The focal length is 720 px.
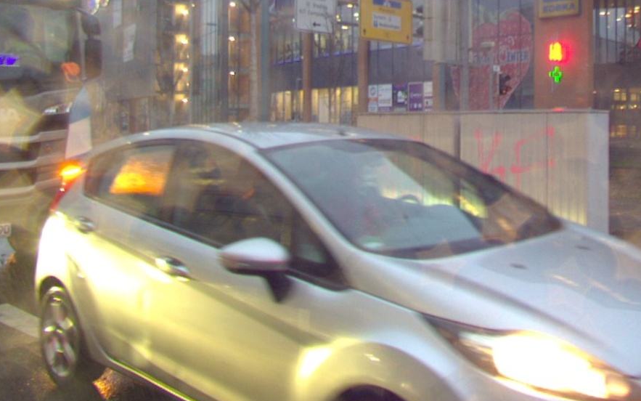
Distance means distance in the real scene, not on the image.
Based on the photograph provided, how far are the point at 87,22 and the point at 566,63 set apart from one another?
34.5 meters

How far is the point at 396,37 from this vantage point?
3347cm

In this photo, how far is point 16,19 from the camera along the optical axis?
8.23 m

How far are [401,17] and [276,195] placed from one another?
30.3m

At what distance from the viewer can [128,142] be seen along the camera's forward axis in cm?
391

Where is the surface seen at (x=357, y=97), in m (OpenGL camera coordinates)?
(2.73, 7.21, -52.09)

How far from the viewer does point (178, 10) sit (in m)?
77.5

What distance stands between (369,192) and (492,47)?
208 inches

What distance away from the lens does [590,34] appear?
36950 millimetres

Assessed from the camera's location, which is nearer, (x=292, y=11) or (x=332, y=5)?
(x=332, y=5)

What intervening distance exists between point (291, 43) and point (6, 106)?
178 feet

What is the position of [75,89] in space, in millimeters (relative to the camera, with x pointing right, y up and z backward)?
(-2419, 1080, -7334)

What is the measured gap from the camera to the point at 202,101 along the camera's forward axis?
227ft

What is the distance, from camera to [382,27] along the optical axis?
32.8 m

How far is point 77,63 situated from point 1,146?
119 centimetres

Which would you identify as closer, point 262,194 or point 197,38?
point 262,194

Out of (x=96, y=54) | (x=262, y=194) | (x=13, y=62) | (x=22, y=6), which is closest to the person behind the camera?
(x=262, y=194)

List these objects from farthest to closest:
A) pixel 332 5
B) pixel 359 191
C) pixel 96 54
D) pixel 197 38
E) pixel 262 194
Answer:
1. pixel 197 38
2. pixel 332 5
3. pixel 96 54
4. pixel 262 194
5. pixel 359 191

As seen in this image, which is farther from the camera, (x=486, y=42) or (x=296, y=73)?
(x=296, y=73)

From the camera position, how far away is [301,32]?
2960 cm

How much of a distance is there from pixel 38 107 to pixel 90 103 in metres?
0.58

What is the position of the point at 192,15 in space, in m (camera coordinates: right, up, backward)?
(-13.51, 19.09, -76.60)

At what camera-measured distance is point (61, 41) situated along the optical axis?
817 cm
